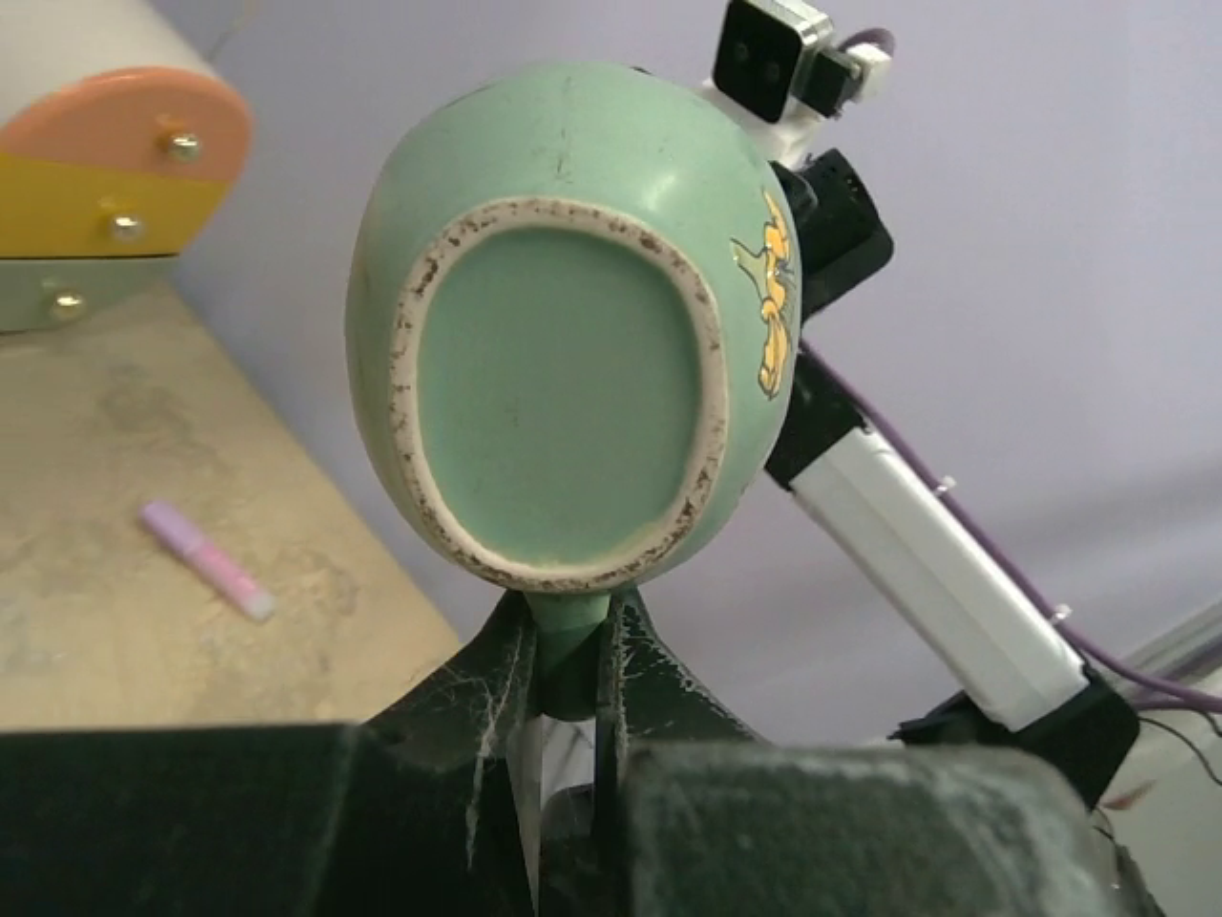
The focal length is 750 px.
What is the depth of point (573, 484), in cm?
9.6
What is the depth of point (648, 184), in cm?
9.0
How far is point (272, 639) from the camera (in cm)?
57.1
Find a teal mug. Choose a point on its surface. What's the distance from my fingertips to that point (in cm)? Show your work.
Where the fingertips would meet: at (579, 590), depth: about 14.8 cm
Teal mug: at (575, 291), depth: about 8.8 cm
Forward = object depth - fingertip depth = 8.8 - 14.8 = -6.0 cm
Right of the fingertips: about 0.3 cm
Down from the fingertips: about -4.5 cm
Distance = sqrt(forward^2 + right^2 + down^2) = sqrt((-6.0)^2 + 0.3^2 + (-4.5)^2) = 7.5 cm
